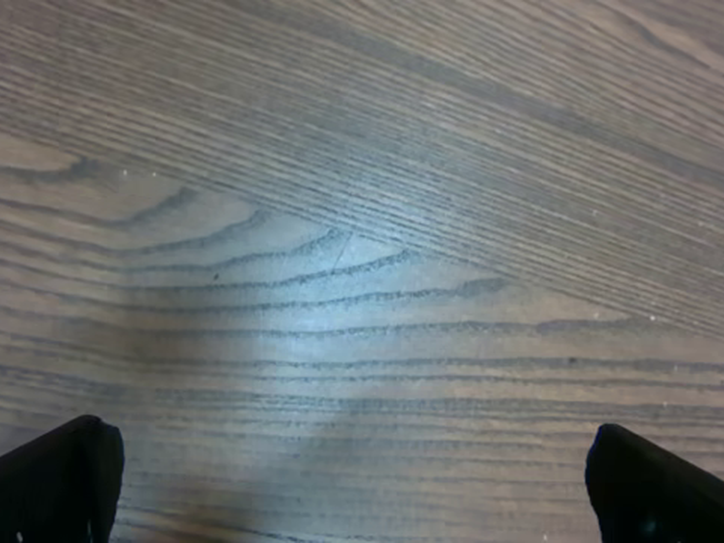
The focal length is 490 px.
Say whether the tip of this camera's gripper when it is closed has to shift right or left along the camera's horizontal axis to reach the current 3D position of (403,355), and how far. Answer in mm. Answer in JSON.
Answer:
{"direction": "right", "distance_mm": 21}

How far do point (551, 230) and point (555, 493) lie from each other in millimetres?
119

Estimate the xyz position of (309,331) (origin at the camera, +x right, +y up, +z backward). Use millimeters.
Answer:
(-21, -24, -198)

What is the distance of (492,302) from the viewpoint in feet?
0.725

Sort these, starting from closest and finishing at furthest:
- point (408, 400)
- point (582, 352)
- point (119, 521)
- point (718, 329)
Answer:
point (119, 521), point (408, 400), point (582, 352), point (718, 329)

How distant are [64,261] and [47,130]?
5.1 centimetres

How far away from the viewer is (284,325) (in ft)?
0.642

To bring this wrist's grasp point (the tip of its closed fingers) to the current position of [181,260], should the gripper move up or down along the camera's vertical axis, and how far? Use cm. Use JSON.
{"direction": "up", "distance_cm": 3.8}

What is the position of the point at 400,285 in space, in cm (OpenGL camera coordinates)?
(1.6, -0.6, -21.1)

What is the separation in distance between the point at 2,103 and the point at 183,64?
68 mm

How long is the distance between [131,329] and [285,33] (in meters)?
0.139

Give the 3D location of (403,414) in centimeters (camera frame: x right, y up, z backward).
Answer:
(1.7, -5.9, -20.4)

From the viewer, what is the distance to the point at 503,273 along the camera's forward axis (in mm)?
224

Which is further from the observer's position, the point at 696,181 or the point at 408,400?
the point at 696,181

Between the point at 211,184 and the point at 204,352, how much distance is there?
66 millimetres

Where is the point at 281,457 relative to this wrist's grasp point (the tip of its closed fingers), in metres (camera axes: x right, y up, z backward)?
(-0.028, -0.038, -0.094)

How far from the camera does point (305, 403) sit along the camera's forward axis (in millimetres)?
194

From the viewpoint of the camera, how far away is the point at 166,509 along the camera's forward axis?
17.6cm

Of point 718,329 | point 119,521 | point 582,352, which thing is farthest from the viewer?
point 718,329

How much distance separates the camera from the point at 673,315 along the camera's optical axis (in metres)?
0.246

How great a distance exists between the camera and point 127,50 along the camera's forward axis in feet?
0.632

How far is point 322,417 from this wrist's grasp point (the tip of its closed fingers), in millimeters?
104

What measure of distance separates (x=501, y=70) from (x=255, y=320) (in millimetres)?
166

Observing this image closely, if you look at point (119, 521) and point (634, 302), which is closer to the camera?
point (119, 521)

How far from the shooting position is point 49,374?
172 millimetres

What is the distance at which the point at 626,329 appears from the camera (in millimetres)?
238

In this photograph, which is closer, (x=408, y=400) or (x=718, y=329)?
(x=408, y=400)
